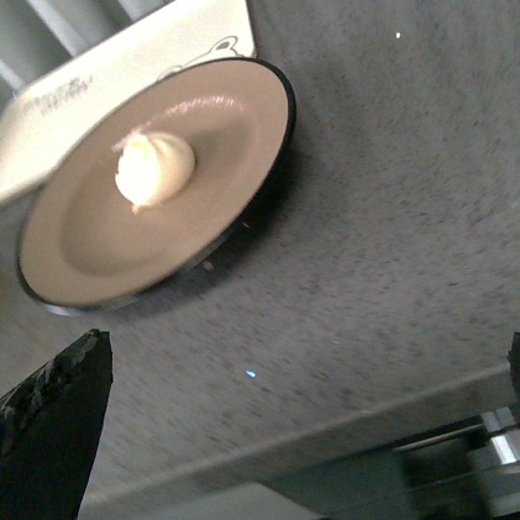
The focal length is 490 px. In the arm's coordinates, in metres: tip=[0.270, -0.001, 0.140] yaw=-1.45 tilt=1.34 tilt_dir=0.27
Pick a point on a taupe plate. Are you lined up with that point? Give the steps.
Taupe plate: at (92, 253)
Spot straight below the gripper: (450, 506)
Gap right in the image ≈ -0.192 m
Gap up in the image ≈ 0.171 m
Image right, in the arm's axes = (cos(yaw), sin(yaw)) = (cos(-1.45), sin(-1.45)) = (0.121, -0.993)
Image up, in the arm's axes = (-sin(yaw), cos(yaw)) = (0.993, 0.121)
Move = gap right · image right + gap up · image up = -0.192 · (0.121, -0.993) + 0.171 · (0.993, 0.121) = (0.147, 0.211) m
Goal = tip + move = (0.270, -0.001) + (0.147, 0.211) = (0.417, 0.210) m
Length of the move = √(0.147² + 0.211²) = 0.257 m
Lined up (within 0.02 m)? 0.257 ≥ 0.02, so no
